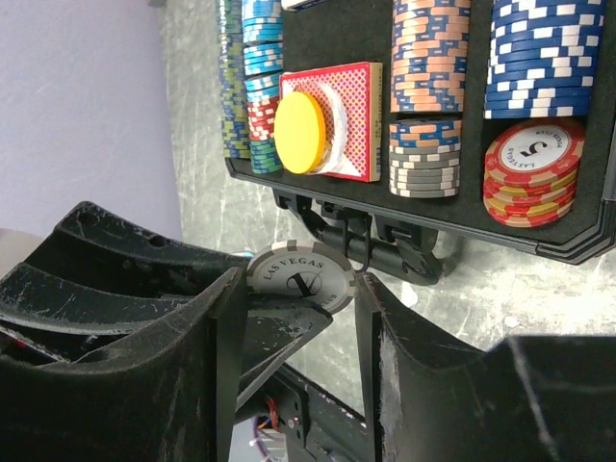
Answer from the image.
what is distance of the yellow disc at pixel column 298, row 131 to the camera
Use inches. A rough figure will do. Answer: Roughly 10 inches.
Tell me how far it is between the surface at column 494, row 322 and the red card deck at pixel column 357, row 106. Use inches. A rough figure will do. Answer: Roughly 6 inches.
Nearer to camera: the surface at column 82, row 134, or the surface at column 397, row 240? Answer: The surface at column 397, row 240.
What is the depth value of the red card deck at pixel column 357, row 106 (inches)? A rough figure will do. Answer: Roughly 9 inches.
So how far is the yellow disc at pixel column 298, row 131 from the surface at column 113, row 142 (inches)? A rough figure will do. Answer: Roughly 20 inches.
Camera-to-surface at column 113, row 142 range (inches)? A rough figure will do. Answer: Roughly 26 inches.
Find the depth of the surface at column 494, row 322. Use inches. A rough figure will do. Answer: Roughly 10 inches.
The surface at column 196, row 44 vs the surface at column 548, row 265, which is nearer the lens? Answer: The surface at column 548, row 265.
